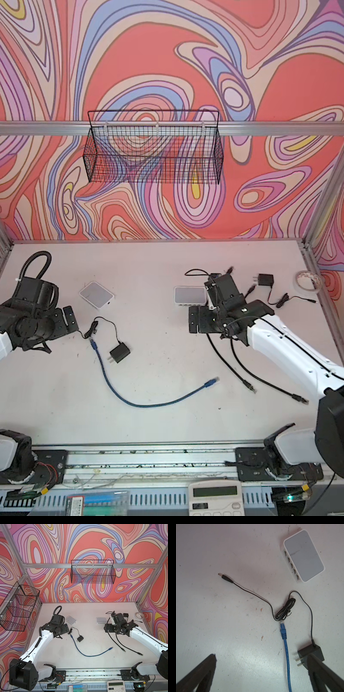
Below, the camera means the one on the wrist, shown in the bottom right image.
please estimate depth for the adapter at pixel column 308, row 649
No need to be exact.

Roughly 23 centimeters.

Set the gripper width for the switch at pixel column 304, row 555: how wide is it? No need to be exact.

Roughly 7 centimeters.

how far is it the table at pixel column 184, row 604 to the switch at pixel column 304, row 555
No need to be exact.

Roughly 29 centimeters.

